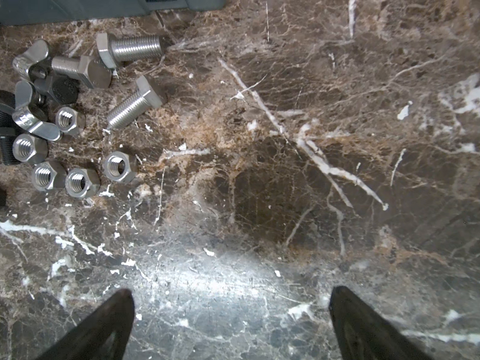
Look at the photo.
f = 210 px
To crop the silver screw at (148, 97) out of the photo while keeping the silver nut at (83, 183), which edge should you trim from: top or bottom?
top

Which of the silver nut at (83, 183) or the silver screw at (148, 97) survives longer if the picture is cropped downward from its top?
the silver nut

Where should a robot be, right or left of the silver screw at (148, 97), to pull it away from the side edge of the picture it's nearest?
right

